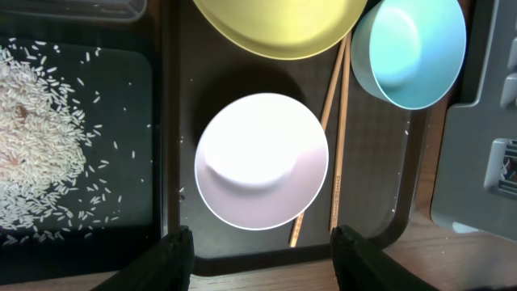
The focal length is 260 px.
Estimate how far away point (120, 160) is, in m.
0.230
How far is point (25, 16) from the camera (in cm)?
18.9
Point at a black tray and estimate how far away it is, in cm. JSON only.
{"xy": [224, 73], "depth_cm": 24.4}
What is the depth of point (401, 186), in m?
0.337
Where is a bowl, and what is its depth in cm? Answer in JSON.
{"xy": [261, 162], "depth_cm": 26.8}
